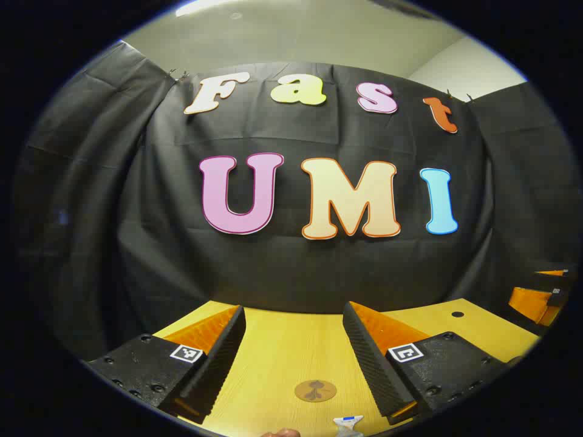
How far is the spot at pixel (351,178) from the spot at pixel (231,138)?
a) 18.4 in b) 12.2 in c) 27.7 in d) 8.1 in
a
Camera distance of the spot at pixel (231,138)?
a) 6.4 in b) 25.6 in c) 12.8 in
b
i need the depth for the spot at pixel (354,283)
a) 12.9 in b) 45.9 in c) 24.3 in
c
